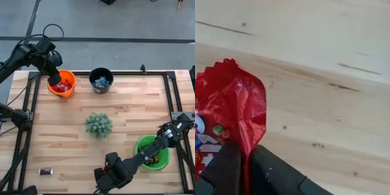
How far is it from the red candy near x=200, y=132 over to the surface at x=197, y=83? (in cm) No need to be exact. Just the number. 2
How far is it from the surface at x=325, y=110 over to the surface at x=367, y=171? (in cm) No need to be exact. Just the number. 5
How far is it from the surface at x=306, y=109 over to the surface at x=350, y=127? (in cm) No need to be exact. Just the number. 3
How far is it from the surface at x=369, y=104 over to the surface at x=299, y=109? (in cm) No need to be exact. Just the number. 4
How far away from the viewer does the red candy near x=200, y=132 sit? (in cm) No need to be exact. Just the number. 11
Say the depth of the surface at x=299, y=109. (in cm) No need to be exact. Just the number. 18
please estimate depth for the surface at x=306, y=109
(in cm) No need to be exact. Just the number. 18
